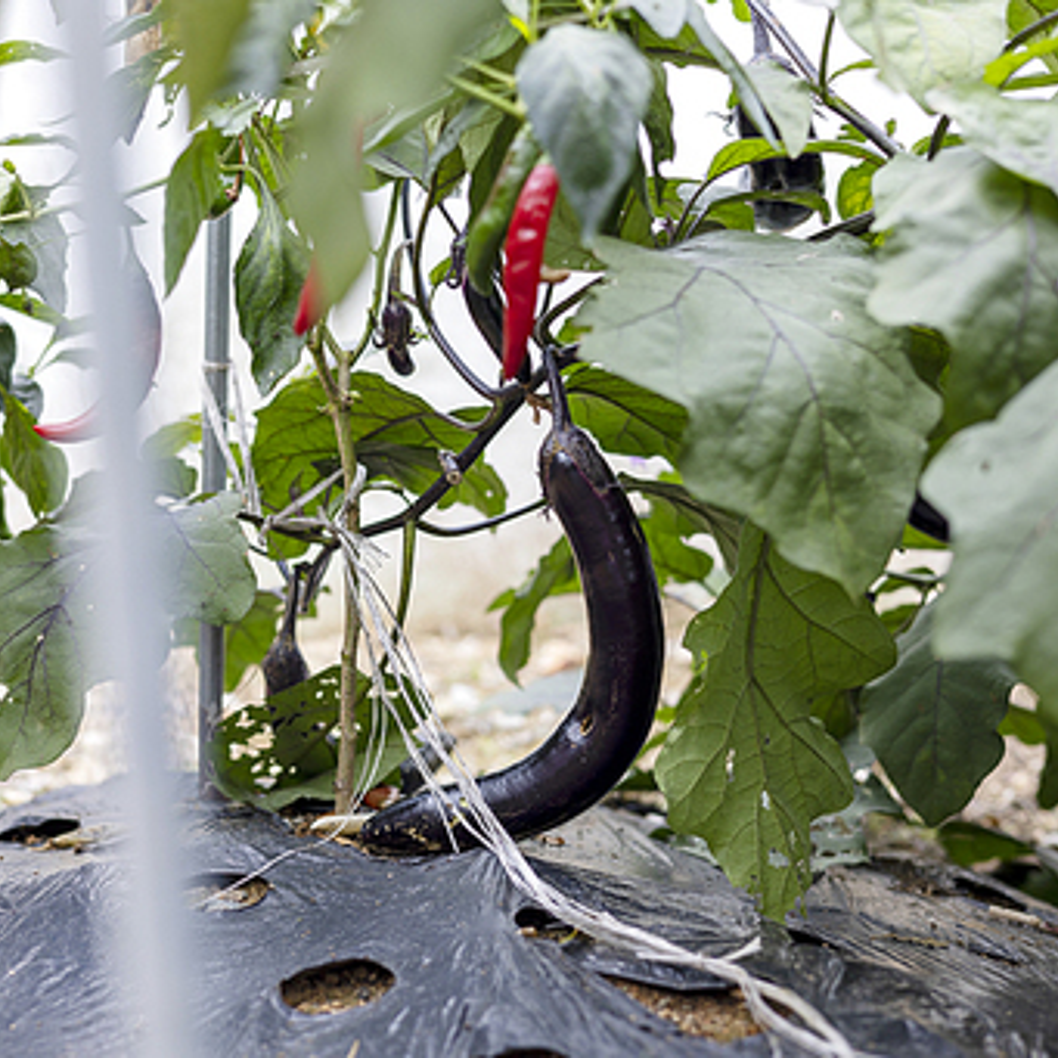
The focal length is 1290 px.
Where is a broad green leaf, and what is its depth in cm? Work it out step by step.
Position in the image: (767, 721)
Opposite edges: (743, 885), (792, 569)
Apparent size = √((792 − 743)² + (885 − 569)²) = 320 px
Physical size ≈ 16.9 cm
Distance = focal length × physical size / apparent size = 1290 × 16.9 / 320 = 68.1 cm
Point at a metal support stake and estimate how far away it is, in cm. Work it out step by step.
Position in the image: (212, 470)
Opposite edges: (206, 786), (224, 215)
Apparent size = √((224 − 206)² + (786 − 215)²) = 571 px
Physical size ≈ 40.0 cm
Distance = focal length × physical size / apparent size = 1290 × 40.0 / 571 = 90.4 cm
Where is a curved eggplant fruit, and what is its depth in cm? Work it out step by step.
Position in the image: (603, 684)
Opposite edges: (510, 833), (628, 504)
Apparent size = √((628 − 510)² + (833 − 504)²) = 350 px
Physical size ≈ 18.6 cm
Distance = focal length × physical size / apparent size = 1290 × 18.6 / 350 = 68.6 cm
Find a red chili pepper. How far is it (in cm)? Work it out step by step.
Position in the image: (525, 262)
Opposite edges: (507, 376), (541, 162)
Apparent size = √((541 − 507)² + (376 − 162)²) = 217 px
Physical size ≈ 9.7 cm
Distance = focal length × physical size / apparent size = 1290 × 9.7 / 217 = 57.7 cm
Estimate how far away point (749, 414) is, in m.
0.531
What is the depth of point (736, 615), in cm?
67.9
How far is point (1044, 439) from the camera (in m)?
0.468
